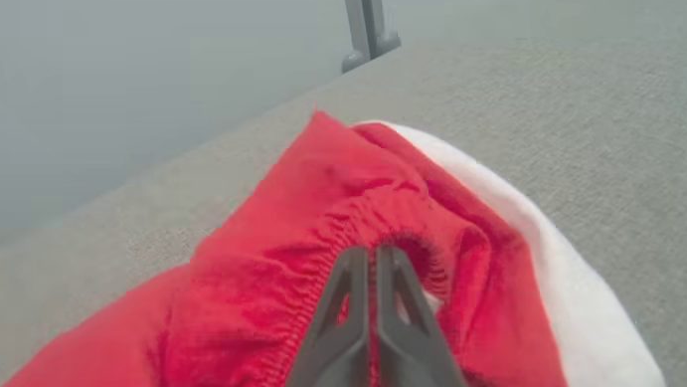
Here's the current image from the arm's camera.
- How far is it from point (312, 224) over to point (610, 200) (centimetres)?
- about 13.5 cm
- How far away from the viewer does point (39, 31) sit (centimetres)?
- about 48.1 cm
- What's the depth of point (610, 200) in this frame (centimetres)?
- about 19.0 cm
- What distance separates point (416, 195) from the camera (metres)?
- about 0.123 m
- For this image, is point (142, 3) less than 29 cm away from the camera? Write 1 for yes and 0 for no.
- 0
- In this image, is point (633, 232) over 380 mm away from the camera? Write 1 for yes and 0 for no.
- 0
